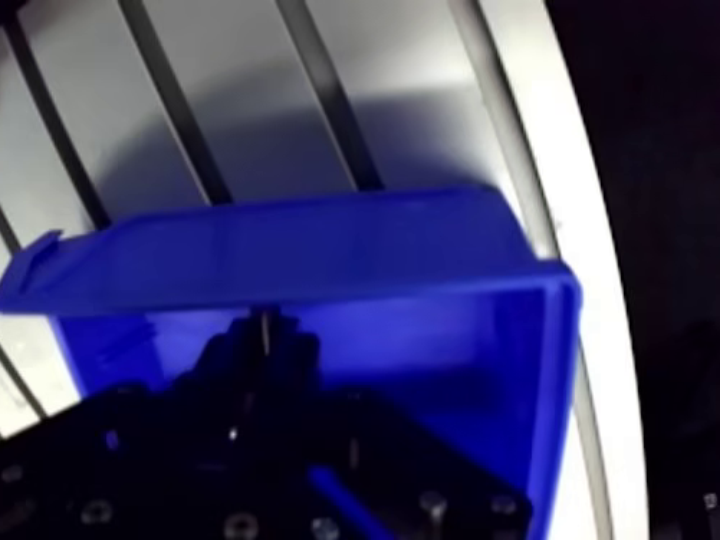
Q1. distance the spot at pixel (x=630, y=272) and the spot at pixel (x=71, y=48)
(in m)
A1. Around 1.235 m.

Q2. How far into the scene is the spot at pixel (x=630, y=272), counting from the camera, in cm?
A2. Around 116.3 cm.

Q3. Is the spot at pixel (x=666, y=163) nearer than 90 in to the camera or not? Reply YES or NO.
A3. YES.

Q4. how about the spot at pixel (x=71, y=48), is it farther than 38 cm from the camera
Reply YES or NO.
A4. NO.

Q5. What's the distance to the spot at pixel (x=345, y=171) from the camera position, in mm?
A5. Around 181 mm.

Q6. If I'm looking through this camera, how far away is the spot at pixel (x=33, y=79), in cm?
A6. Around 17.6 cm.

